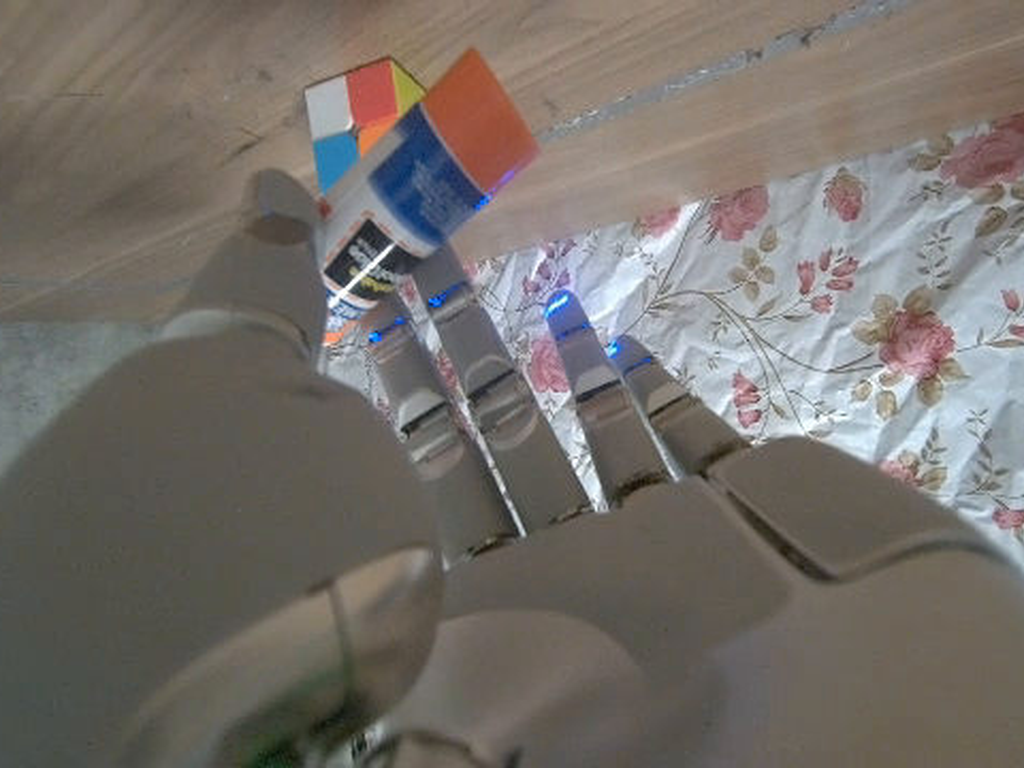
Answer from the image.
Operator: Compute the depth of the orange cap in camera coordinates.
A. 21.9 centimeters
B. 10.6 centimeters
C. 45.5 centimeters
Robot: B. 10.6 centimeters
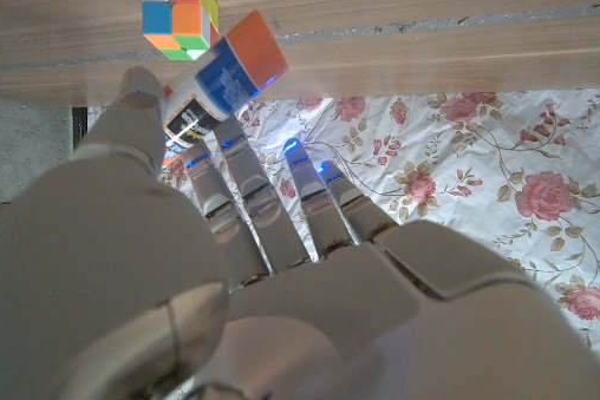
Operator: Compute the depth of the orange cap at pixel (252,41) in camera coordinates.
A. 33.7 centimeters
B. 59.7 centimeters
C. 10.7 centimeters
D. 19.0 centimeters
Robot: C. 10.7 centimeters
